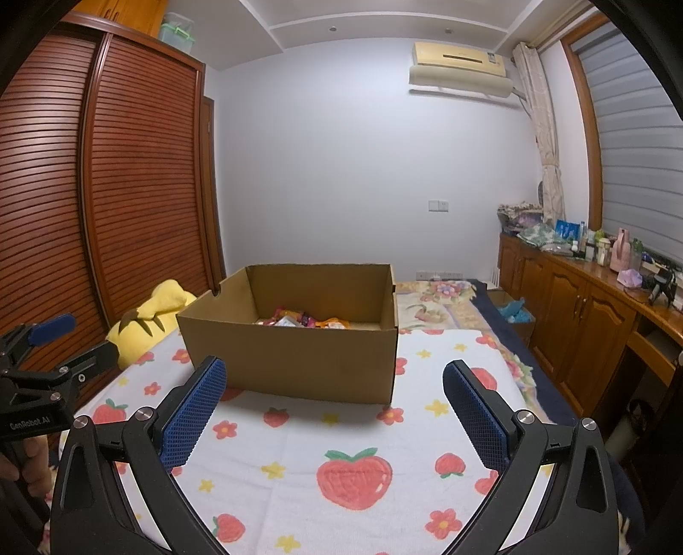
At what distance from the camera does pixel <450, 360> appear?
Roughly 39.3 centimeters from the viewpoint.
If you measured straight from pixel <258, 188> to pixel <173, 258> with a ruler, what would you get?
I get 129.6 centimeters.
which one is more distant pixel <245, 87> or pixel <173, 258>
Pixel <245, 87> is deeper.
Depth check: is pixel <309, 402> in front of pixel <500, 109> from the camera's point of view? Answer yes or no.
yes
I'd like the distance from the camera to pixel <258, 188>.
214.4 centimeters or so.
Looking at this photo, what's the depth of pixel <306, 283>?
Depth: 52.8 centimeters.
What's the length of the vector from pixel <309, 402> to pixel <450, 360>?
It's about 23.8 centimeters.
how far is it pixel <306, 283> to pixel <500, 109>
They're about 233.6 centimeters apart.
